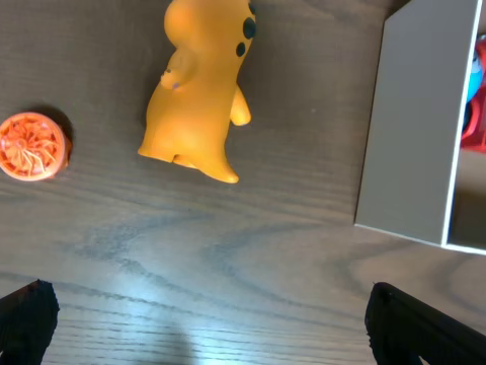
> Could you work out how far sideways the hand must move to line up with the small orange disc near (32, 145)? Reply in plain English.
With respect to the gripper tips, the lateral displacement of the small orange disc near (32, 145) is 13 centimeters left.
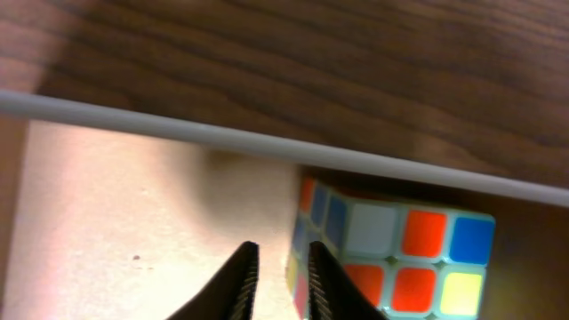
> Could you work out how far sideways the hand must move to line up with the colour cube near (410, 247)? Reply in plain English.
With respect to the gripper tips, the lateral displacement of the colour cube near (410, 247) is 4 centimeters right.
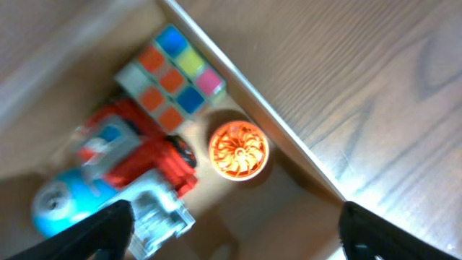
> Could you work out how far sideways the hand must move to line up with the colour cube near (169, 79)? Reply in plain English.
With respect to the gripper tips, the lateral displacement of the colour cube near (169, 79) is 5 centimeters left.
